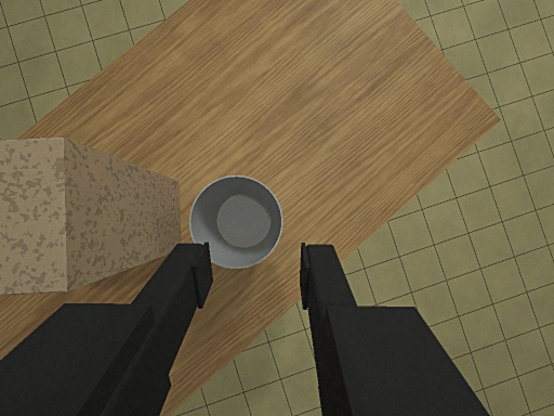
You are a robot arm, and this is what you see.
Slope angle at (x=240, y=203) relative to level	0°
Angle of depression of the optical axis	87°
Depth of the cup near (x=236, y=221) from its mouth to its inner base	6cm
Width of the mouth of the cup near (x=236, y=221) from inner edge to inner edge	7cm
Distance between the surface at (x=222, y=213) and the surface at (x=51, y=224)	15cm
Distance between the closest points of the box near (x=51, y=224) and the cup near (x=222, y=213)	3cm
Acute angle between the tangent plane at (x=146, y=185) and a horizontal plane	90°
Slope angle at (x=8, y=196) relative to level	0°
